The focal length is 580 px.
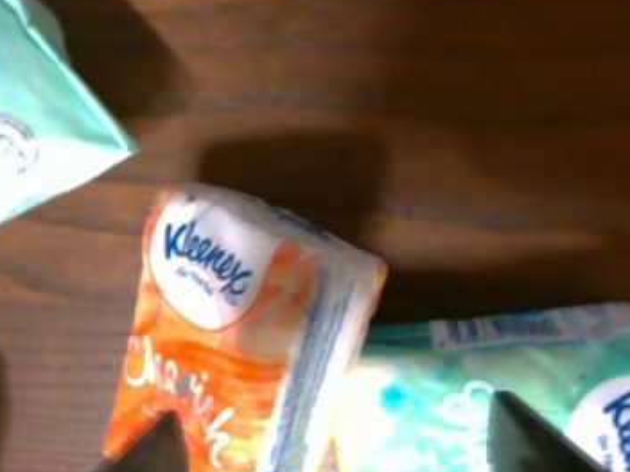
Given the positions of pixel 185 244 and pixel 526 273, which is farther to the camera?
pixel 526 273

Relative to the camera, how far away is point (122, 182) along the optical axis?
0.522 ft

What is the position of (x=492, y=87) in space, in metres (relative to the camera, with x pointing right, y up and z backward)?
(0.043, 0.036, -0.141)

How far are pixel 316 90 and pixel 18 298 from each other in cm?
10.5

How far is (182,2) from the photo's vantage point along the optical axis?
14.9cm

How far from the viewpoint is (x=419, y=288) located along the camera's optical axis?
151 millimetres

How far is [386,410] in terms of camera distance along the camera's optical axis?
0.124m

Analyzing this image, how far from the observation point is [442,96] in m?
0.143

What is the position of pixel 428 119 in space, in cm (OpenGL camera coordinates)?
(2.8, 2.9, -14.5)

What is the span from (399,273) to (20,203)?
95 mm

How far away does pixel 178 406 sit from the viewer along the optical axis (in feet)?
0.381

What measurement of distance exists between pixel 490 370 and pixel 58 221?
0.121m

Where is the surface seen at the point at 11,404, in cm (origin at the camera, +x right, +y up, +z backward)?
(-9.1, -5.1, -17.5)

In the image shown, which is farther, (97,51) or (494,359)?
(97,51)

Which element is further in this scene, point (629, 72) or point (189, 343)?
point (629, 72)

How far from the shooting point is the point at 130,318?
0.165 metres

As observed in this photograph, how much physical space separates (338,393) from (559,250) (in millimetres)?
68

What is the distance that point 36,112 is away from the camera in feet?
0.431

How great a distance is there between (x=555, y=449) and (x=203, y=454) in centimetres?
6.7

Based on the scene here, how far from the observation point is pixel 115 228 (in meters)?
0.161

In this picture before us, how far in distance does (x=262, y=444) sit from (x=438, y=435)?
0.038 m
